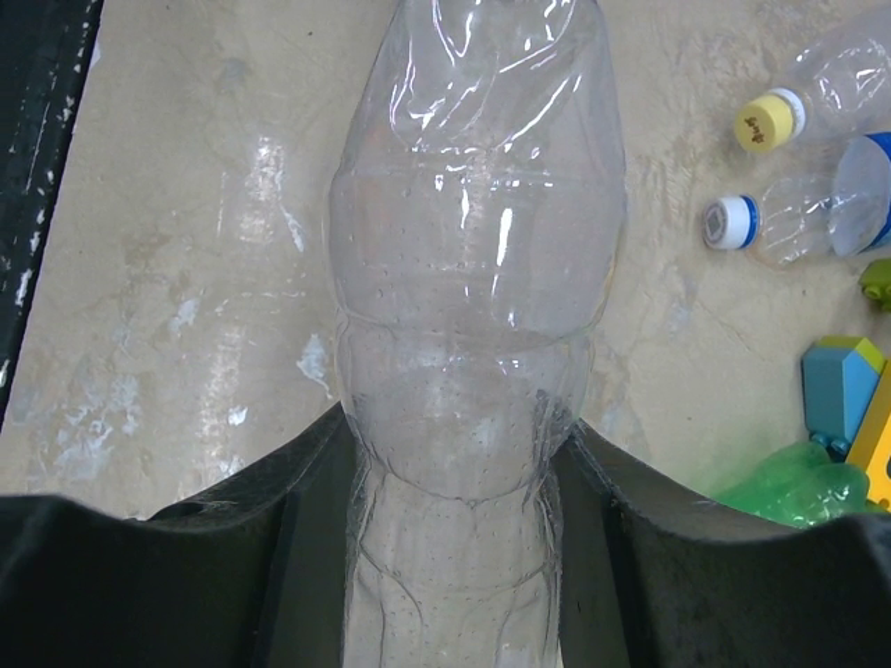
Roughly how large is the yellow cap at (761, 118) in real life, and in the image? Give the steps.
Physical size ≈ 2.9 cm
Edges: (753, 101), (776, 147)
Apparent size = sqrt((776 - 753)^2 + (147 - 101)^2) = 51 px
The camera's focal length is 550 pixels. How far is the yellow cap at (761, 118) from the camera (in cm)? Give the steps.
Depth = focal length * physical size / apparent size = 550 * 2.9 / 51 = 31.3 cm
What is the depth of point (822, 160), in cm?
33.3
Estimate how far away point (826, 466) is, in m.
0.271
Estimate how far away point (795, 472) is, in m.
0.277
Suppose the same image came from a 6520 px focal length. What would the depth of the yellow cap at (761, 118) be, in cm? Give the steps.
Depth = focal length * physical size / apparent size = 6520 * 2.9 / 51 = 370.7 cm
